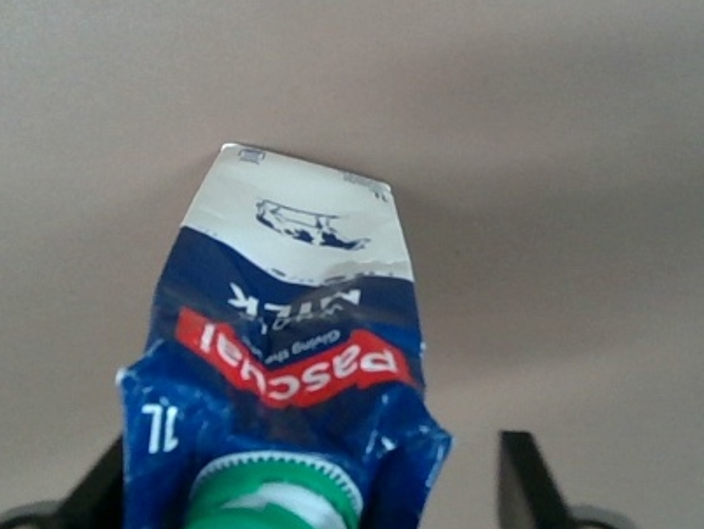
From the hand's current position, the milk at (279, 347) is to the left.
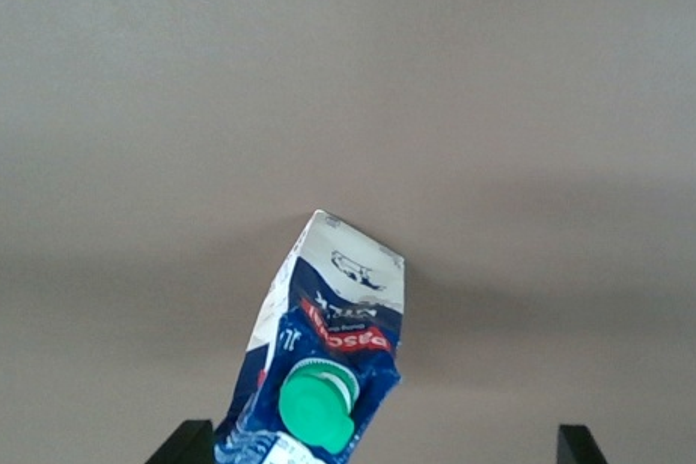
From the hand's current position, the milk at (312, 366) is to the left.
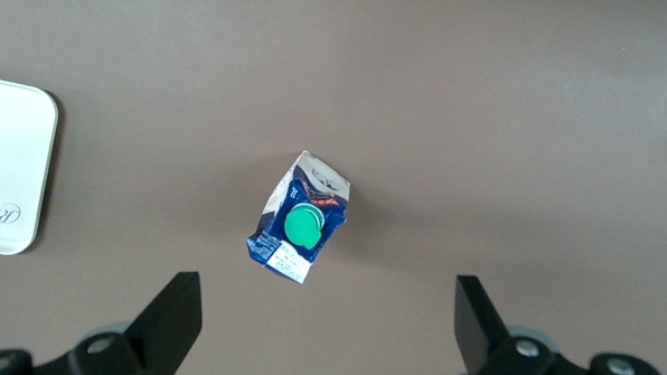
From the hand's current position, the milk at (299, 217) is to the left.
